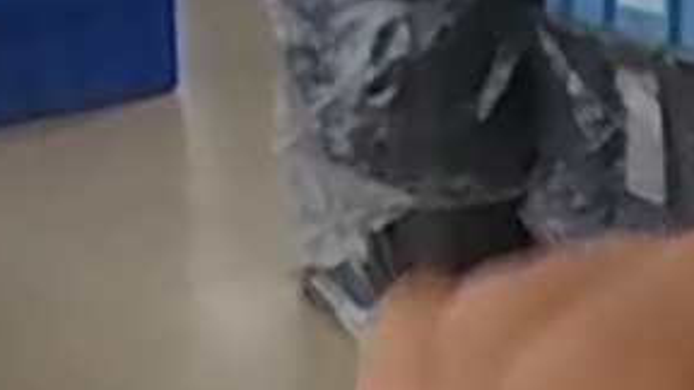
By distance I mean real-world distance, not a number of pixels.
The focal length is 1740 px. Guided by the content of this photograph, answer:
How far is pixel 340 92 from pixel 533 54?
0.227 metres

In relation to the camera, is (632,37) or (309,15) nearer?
(632,37)

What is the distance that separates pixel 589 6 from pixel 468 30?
0.167 metres

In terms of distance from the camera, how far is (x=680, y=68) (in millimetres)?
1749

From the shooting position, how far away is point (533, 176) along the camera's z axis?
192.1 cm

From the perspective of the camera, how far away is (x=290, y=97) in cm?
212.9

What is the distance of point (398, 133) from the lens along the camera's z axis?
1.962m

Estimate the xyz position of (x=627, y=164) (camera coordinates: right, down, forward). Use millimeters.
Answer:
(292, -31, 1795)

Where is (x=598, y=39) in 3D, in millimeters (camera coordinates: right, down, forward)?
(267, -165, 1832)

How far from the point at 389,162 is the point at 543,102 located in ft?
0.618

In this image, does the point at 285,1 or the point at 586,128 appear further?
the point at 285,1

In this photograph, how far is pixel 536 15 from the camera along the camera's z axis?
194.9cm

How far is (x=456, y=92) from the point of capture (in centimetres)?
195.7

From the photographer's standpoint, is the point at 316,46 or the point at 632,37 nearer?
the point at 632,37

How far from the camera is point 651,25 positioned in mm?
1767

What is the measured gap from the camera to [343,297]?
2.184 meters

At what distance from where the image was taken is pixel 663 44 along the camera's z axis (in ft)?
5.779

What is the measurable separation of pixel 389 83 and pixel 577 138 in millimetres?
227

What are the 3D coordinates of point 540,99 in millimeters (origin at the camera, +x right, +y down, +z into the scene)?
(219, -107, 1950)

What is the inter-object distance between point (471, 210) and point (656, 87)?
11.63 inches

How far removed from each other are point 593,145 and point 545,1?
173 mm
